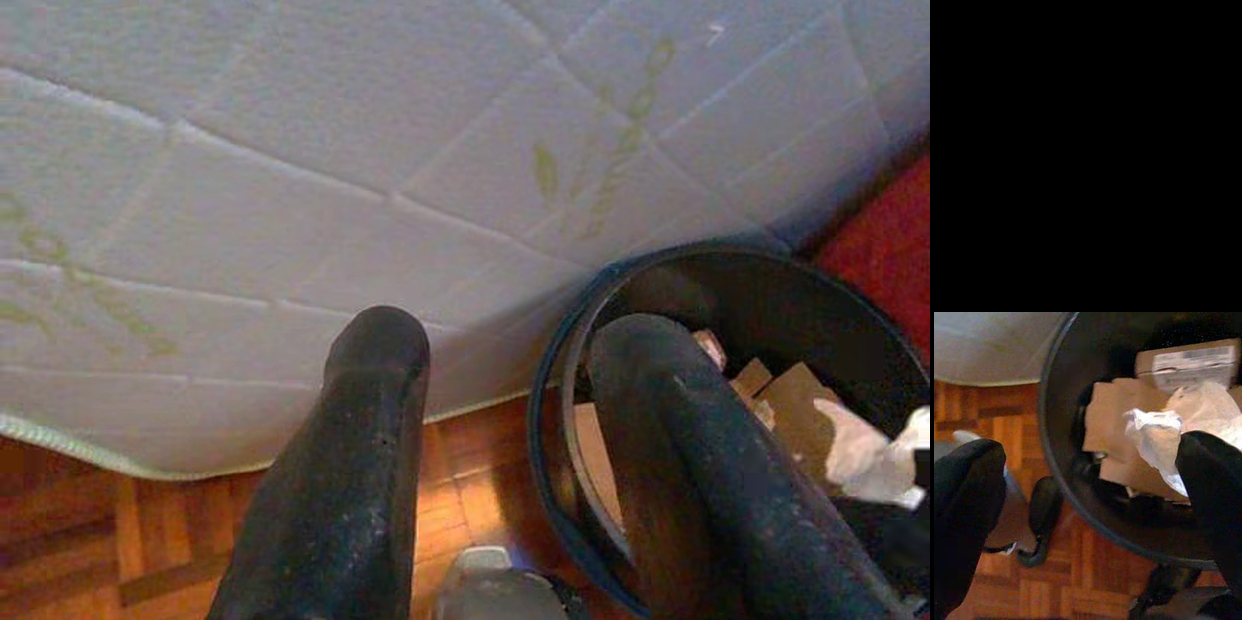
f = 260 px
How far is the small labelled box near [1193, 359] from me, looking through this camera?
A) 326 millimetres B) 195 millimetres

A

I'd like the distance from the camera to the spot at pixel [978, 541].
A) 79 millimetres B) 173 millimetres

A

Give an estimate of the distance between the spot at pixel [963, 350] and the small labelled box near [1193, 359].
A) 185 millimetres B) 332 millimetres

B

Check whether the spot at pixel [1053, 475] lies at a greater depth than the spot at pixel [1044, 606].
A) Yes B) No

B

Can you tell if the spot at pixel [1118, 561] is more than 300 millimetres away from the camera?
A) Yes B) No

A

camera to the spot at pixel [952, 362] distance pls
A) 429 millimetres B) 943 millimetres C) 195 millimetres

A

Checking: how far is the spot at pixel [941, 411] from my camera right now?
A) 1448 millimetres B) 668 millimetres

B

